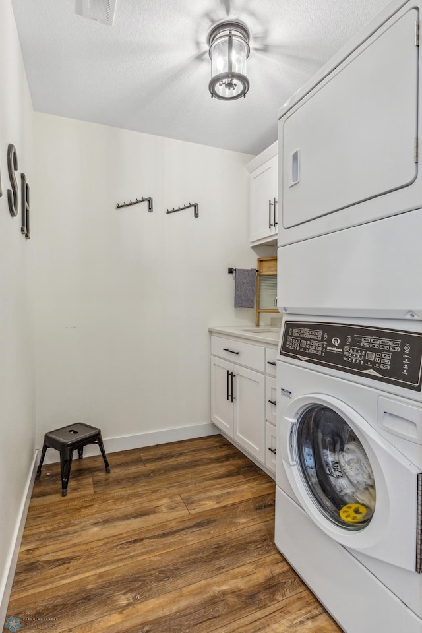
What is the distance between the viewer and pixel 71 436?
6.91ft

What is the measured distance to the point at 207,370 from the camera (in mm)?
2840

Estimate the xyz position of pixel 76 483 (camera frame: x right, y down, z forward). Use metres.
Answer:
(-0.85, 1.05, 2.10)

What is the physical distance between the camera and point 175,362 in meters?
2.72

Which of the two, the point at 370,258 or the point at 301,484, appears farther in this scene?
the point at 301,484

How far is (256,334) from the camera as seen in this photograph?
2.27 metres

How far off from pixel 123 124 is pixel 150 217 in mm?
665

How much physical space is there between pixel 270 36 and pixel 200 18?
1.15ft

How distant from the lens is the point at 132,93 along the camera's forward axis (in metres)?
2.07

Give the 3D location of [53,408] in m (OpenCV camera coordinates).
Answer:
(-1.10, 0.64, 2.33)

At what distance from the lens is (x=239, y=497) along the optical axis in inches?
76.4

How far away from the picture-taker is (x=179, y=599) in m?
1.28

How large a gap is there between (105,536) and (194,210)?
7.46ft

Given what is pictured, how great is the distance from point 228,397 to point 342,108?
1944 millimetres

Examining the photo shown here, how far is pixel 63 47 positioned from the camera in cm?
171

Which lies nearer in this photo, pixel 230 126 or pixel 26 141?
pixel 26 141

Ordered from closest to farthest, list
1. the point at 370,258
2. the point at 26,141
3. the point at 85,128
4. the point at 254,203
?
1. the point at 370,258
2. the point at 26,141
3. the point at 85,128
4. the point at 254,203

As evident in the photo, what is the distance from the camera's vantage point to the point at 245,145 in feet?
9.07

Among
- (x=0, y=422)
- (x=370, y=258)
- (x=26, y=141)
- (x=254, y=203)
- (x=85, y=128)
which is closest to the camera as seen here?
(x=370, y=258)

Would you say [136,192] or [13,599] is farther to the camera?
[136,192]

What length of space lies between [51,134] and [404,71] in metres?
2.21

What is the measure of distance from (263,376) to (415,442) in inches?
48.6

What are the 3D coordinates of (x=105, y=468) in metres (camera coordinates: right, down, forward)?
(-0.71, 1.03, 2.26)
